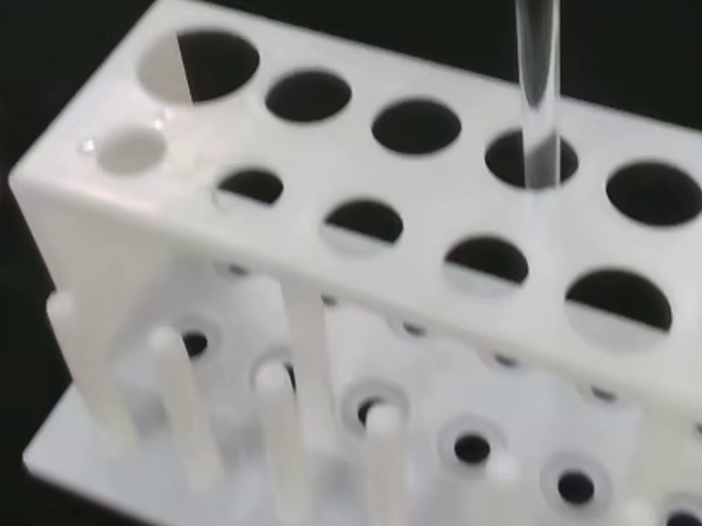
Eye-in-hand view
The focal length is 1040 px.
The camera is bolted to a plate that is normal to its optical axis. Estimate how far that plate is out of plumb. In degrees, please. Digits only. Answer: 54
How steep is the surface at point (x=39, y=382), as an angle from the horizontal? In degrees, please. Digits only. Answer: 0
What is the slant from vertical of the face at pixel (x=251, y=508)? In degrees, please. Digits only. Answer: 88
